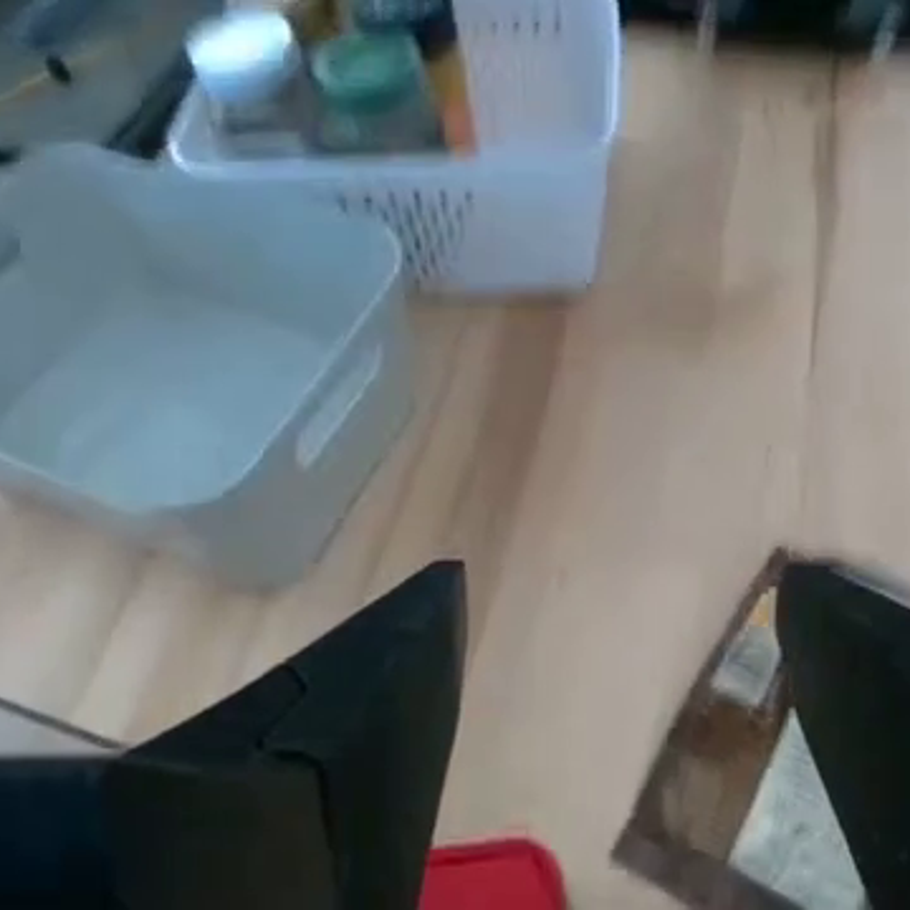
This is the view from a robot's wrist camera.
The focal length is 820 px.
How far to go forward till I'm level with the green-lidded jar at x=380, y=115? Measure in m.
Roughly 0.26 m
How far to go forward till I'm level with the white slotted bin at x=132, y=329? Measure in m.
Roughly 0.31 m
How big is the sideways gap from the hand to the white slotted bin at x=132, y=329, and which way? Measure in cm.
Left: 22 cm
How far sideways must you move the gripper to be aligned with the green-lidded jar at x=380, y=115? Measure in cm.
Left: 8 cm
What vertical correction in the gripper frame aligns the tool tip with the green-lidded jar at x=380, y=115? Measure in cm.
Up: 7 cm
